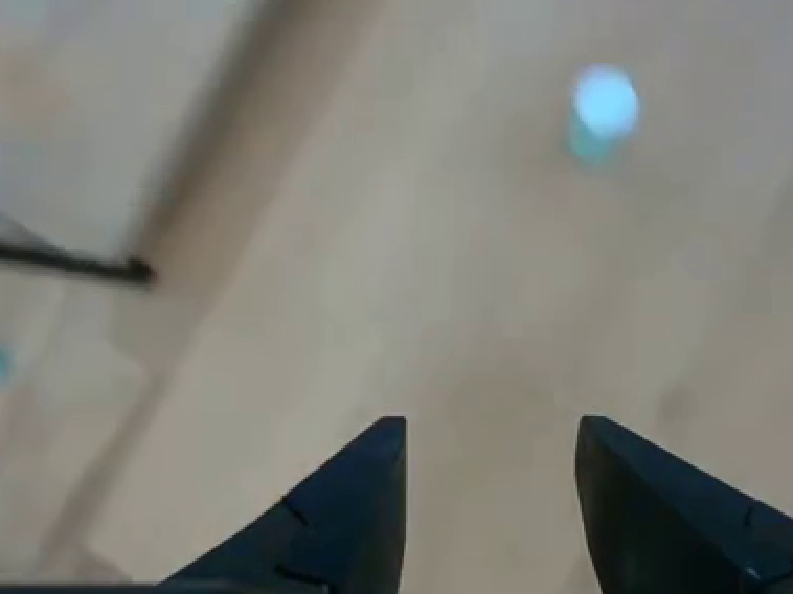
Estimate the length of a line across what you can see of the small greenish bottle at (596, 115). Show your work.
Real size ~ 2.9 cm
Opposite edges: (572, 113), (639, 120)
Apparent size = sqrt((639 - 572)**2 + (120 - 113)**2) = 67 px
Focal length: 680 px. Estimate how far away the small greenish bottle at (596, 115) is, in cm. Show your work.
Distance = focal length * real size / apparent size = 680 * 2.9 / 67 = 29.4 cm
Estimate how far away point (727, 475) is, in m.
0.35
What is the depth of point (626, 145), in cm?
35.9
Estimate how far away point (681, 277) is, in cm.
35.3
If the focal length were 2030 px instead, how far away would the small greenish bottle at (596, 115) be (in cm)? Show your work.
Distance = focal length * real size / apparent size = 2030 * 2.9 / 67 = 87.9 cm
